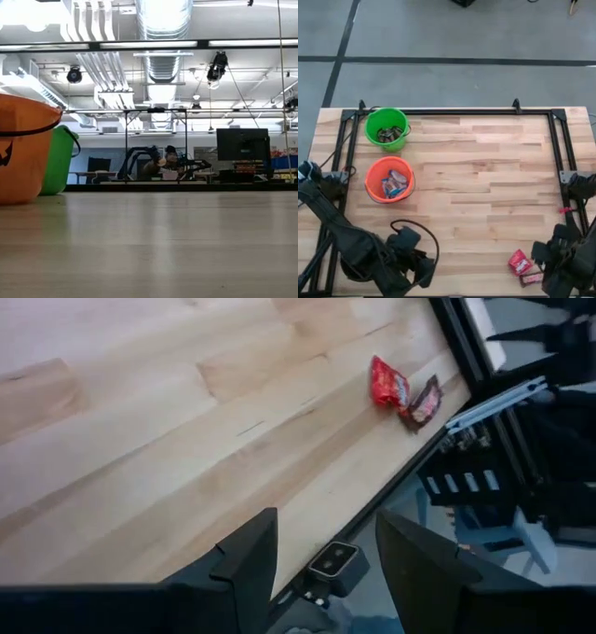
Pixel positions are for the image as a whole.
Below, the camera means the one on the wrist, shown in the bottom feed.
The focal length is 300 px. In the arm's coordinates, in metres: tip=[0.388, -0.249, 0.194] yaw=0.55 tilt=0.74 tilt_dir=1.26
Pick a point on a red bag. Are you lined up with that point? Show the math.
Red bag: pixel (389, 382)
Spot straight below the gripper: (189, 510)
Offset right in the image: about 0.251 m
Offset up in the image: about 0.166 m
Image right, in the arm's axes = (cos(yaw), sin(yaw)) = (cos(0.55), sin(0.55)) = (0.853, 0.523)
Image up, in the arm's axes = (-sin(yaw), cos(yaw)) = (-0.523, 0.853)
Move = offset right * image right + offset up * image up = 0.251 * (0.853, 0.523) + 0.166 * (-0.523, 0.853) = (0.127, 0.273) m
Goal = tip + move = (0.388, -0.249) + (0.127, 0.273) = (0.515, 0.024) m
Length of the move = sqrt(0.127^2 + 0.273^2) = 0.301 m
Lined up (within 0.02 m)? 0.301 >= 0.02, so no
